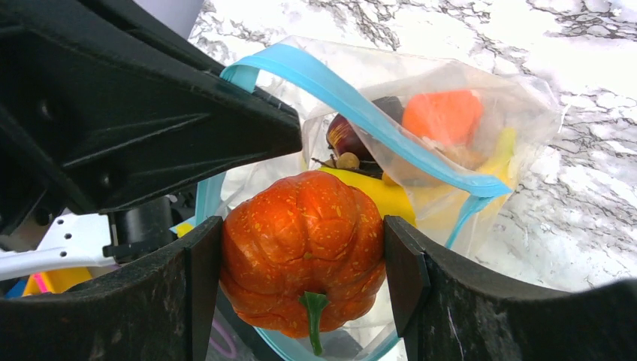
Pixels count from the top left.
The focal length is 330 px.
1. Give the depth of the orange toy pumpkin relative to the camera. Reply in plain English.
Roughly 12.0 cm.
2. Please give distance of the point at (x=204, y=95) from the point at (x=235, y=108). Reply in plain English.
Estimated: 1.1 cm.
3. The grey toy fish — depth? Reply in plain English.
This image doesn't seem to have a grey toy fish in it.
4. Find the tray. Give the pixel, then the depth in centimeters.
The camera can't see the tray from here.
